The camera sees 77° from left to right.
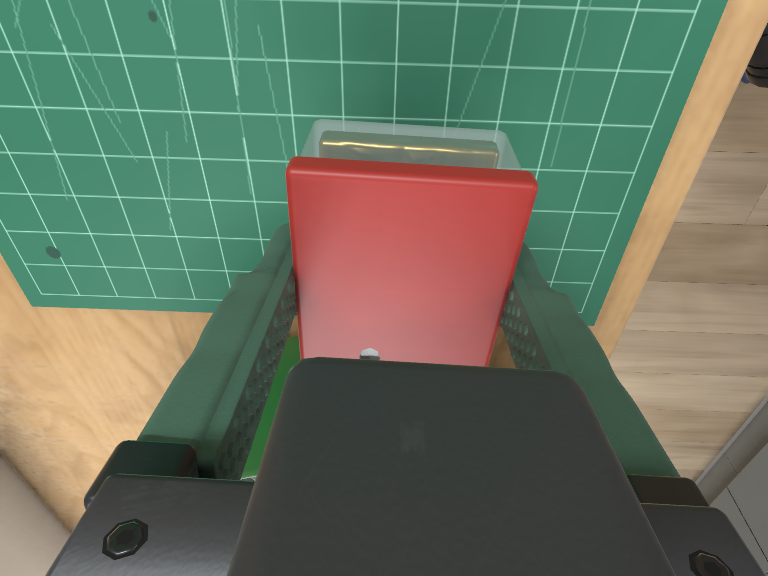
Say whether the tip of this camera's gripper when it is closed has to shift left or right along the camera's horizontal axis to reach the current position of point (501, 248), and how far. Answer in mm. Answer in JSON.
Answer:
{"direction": "right", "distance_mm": 26}

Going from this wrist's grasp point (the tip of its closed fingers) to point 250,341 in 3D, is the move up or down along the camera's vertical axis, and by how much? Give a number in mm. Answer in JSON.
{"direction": "down", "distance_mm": 24}

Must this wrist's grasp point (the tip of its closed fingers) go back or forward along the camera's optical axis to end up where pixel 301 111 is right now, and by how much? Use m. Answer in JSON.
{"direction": "forward", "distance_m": 0.019}

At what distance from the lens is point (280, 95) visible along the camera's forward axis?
184mm

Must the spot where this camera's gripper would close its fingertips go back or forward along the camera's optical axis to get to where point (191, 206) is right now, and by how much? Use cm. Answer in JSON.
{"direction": "forward", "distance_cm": 4.8}

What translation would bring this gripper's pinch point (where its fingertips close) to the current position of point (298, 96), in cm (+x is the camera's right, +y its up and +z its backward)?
(-3.8, 6.1, -1.6)

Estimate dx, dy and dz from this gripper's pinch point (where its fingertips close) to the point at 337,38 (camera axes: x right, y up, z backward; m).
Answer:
(-0.022, 0.076, -0.003)

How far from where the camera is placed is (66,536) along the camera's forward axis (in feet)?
1.41

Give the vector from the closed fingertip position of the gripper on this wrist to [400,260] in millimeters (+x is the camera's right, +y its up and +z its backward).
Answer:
(-1, -5, 37)

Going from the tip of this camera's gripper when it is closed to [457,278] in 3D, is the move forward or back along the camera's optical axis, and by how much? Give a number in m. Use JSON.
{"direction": "back", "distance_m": 0.034}

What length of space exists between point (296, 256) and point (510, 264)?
5.8 cm

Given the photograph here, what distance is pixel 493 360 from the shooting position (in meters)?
0.28

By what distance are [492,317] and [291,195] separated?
0.223 feet

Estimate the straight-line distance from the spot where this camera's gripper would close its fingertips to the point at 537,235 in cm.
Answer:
8.4

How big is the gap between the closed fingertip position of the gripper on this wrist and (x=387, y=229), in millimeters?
43

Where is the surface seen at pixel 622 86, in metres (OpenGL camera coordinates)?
(0.088, 0.075, -0.178)

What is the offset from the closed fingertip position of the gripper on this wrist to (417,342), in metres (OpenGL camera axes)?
(0.005, -0.030, 0.017)

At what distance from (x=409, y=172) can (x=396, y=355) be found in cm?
6.3

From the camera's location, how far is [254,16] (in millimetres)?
167

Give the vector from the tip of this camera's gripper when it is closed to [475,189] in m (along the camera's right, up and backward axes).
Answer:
(0.017, 0.011, 0.051)
